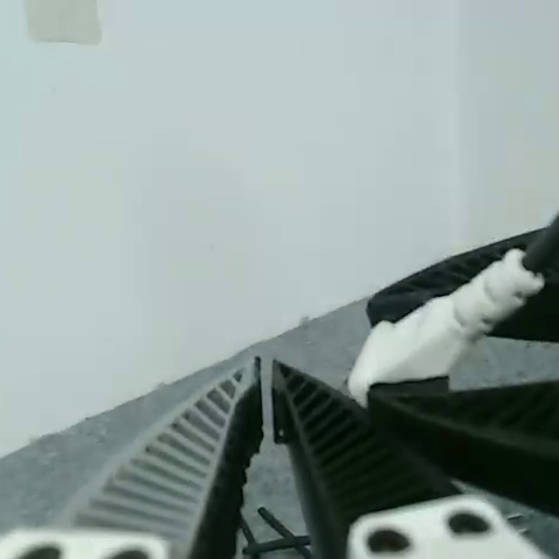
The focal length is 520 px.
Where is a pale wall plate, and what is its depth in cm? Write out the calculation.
Location: (64, 19)
Opposite edges: (26, 22), (100, 22)
Span in the image = 100 - 26 = 74 px
Actual span ≈ 5.8 cm
Distance from the camera = focal length * actual span / span in the image = 520 * 5.8 / 74 = 40.8 cm
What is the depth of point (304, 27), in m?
0.577
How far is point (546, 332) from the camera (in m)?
0.118
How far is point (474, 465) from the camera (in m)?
0.083
